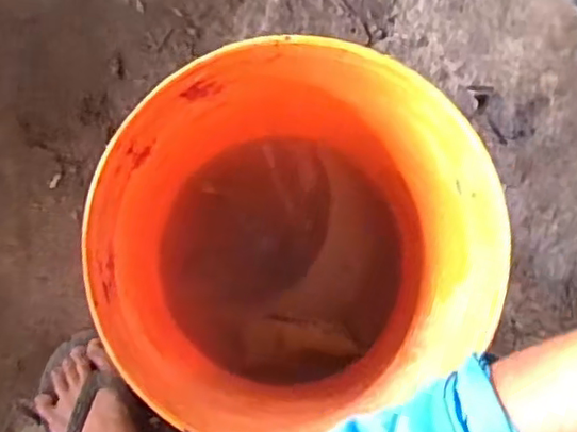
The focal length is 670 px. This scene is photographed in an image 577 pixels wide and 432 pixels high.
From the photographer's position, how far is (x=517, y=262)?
80.2 cm

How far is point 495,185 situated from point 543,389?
0.651 feet

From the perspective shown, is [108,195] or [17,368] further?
[17,368]

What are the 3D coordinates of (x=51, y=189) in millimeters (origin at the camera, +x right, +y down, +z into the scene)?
(-280, -30, 795)

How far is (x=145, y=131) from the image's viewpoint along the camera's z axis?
0.51 m

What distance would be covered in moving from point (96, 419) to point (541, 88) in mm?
642

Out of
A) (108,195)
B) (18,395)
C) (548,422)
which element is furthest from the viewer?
(18,395)

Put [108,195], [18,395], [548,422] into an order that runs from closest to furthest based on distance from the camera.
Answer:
1. [548,422]
2. [108,195]
3. [18,395]

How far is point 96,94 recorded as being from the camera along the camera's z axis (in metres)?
0.80

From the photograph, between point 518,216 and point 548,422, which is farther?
point 518,216

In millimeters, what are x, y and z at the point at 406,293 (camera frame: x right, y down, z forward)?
(125, 82, 703)

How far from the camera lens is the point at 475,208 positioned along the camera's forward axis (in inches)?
20.18

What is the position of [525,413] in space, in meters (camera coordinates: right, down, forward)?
(0.117, 0.097, 0.323)

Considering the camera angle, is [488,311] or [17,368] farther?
[17,368]

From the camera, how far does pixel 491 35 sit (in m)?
0.83

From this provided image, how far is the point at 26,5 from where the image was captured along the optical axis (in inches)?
30.59

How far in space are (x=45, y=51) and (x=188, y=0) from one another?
177 millimetres

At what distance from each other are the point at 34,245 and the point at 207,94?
1.266 ft

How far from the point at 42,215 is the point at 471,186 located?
0.52m

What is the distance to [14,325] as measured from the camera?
0.78 meters

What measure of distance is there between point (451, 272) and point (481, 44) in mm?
370

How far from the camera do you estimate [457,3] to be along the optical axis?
32.83 inches

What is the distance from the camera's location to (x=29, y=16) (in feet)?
2.55
